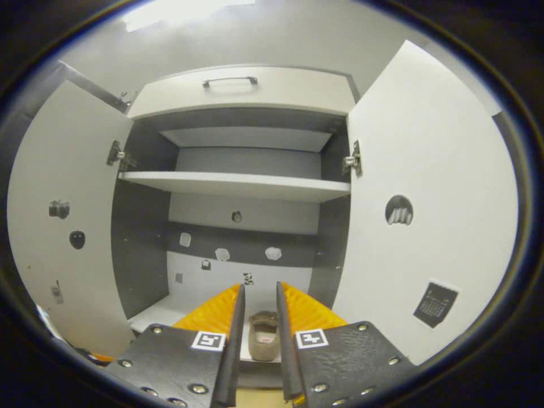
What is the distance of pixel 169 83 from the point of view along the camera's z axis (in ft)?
0.957

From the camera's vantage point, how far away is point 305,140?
1.535 feet

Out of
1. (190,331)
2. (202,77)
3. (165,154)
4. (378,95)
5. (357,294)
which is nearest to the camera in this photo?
(190,331)

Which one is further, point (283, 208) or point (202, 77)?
point (283, 208)

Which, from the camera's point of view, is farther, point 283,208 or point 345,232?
point 283,208

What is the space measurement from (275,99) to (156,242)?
550 millimetres

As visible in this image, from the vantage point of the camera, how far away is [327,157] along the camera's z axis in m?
0.478

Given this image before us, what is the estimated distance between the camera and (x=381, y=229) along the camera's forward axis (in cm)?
19.4

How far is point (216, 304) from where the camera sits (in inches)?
3.94

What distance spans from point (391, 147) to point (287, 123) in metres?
0.242

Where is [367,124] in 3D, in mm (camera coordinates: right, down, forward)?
(148, -136, 227)

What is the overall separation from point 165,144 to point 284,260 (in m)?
0.559

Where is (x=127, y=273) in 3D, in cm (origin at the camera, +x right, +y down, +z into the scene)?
(-36.9, 20.4, 32.6)

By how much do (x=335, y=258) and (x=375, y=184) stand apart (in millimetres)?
217

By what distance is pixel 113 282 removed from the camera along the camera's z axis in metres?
0.256

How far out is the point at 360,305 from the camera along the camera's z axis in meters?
0.194

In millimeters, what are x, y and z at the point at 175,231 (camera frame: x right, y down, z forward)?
(-324, 105, 550)

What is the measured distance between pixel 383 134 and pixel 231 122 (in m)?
0.310

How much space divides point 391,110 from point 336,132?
219 millimetres

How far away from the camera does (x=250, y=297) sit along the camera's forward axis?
529 millimetres

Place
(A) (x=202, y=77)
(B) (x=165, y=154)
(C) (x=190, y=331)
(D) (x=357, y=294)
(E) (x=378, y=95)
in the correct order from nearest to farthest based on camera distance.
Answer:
1. (C) (x=190, y=331)
2. (E) (x=378, y=95)
3. (D) (x=357, y=294)
4. (A) (x=202, y=77)
5. (B) (x=165, y=154)

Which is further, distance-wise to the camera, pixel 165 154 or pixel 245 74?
pixel 165 154

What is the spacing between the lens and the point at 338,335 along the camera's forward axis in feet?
0.198
